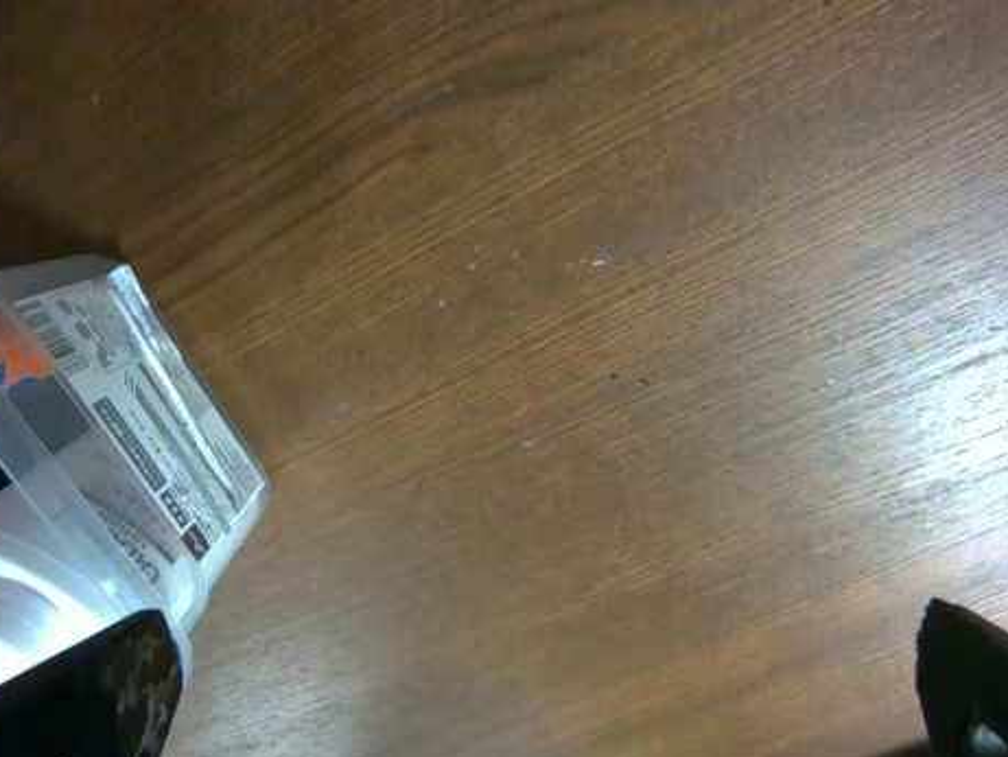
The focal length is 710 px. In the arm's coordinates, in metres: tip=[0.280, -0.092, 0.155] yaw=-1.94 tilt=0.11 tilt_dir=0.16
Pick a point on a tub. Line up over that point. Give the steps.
Tub: at (29, 456)
Spot straight below the gripper: (548, 334)
Error right in the picture ≈ -0.123 m
Error up in the picture ≈ -0.008 m
Picture right, in the arm's axes = (cos(yaw), sin(yaw)) = (cos(-1.94), sin(-1.94)) = (-0.361, -0.933)
Picture up, in the arm's axes = (-sin(yaw), cos(yaw)) = (0.933, -0.361)
Move = error right · picture right + error up · picture up = -0.123 · (-0.361, -0.933) + (-0.008) · (0.933, -0.361) = (0.037, 0.118) m
Target = tip + move = (0.280, -0.092) + (0.037, 0.118) = (0.317, 0.026) m
Distance to move = √(0.037² + 0.118²) = 0.124 m
Lined up before the move (within 0.02 m)? 0.124 ≥ 0.02, so no
